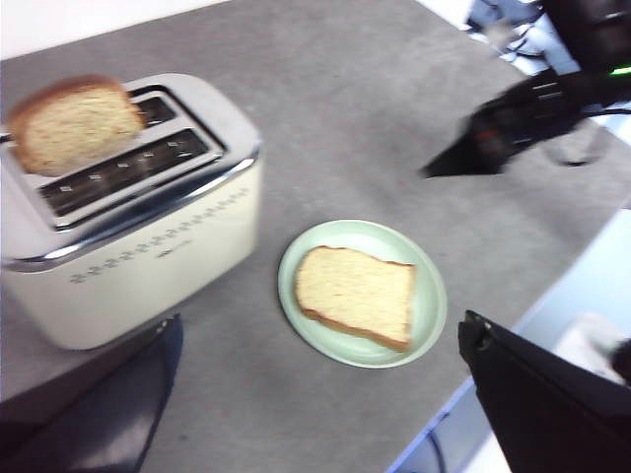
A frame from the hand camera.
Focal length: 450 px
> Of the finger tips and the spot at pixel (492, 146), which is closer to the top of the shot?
the spot at pixel (492, 146)
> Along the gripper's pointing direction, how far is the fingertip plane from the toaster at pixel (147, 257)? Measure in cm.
approximately 25.0cm
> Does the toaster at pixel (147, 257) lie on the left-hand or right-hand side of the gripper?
left
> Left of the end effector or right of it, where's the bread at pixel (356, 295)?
right
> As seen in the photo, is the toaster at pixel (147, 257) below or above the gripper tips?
above
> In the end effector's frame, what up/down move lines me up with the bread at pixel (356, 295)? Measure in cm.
18.4cm down
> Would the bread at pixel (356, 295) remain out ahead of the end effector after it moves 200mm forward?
yes
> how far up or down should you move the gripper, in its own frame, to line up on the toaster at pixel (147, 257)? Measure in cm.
8.4cm down
